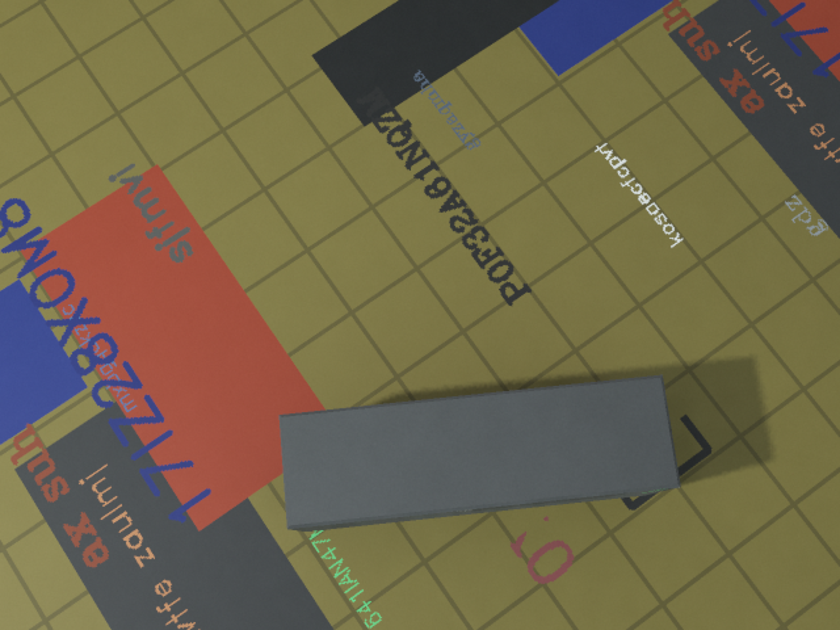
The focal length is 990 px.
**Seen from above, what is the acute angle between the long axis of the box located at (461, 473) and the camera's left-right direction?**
6°

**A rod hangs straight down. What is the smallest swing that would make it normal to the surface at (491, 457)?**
0°

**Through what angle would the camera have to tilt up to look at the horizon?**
77°

